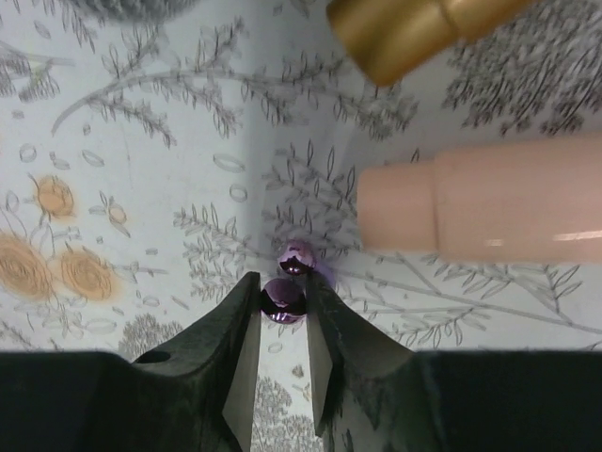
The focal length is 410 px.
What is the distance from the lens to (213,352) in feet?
0.24

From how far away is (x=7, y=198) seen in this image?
17.2 centimetres

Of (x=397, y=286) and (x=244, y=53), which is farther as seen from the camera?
(x=397, y=286)

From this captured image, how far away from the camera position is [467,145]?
4.68 inches

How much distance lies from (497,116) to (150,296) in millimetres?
151

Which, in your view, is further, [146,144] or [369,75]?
[146,144]

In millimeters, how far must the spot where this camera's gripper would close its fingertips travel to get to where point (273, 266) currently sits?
9

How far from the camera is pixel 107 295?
0.611ft

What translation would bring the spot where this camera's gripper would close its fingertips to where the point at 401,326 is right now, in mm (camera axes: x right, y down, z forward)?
(44, 18, 6)

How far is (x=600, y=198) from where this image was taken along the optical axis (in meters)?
0.09

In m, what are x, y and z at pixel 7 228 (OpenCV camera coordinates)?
(-0.136, 0.001, 0.181)

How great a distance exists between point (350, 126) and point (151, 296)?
0.382 ft

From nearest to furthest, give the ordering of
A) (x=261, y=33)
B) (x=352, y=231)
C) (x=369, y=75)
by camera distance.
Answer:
(x=369, y=75) < (x=261, y=33) < (x=352, y=231)

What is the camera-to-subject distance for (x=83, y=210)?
165 millimetres

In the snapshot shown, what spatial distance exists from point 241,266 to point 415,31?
0.10 metres

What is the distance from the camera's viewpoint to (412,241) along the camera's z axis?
0.357 ft

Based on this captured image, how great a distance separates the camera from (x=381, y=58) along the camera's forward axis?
91 mm

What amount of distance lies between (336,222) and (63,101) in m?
0.11

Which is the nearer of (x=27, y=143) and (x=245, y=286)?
(x=245, y=286)

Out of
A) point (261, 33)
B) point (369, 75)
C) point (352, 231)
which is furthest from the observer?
point (352, 231)

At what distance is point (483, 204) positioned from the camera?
0.318 ft

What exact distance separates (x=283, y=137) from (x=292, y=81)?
0.02 metres

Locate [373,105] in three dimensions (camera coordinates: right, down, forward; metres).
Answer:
(0.021, -0.035, 0.120)

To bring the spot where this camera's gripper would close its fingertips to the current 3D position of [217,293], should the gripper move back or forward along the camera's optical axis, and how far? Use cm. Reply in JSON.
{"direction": "forward", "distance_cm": 2.0}

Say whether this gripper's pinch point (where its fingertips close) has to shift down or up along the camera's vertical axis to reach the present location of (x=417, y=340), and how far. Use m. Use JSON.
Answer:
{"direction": "down", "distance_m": 0.024}

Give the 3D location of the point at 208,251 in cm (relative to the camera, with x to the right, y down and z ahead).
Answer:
(-3.7, 1.0, 16.0)

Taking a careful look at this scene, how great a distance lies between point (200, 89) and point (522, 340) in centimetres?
14.0
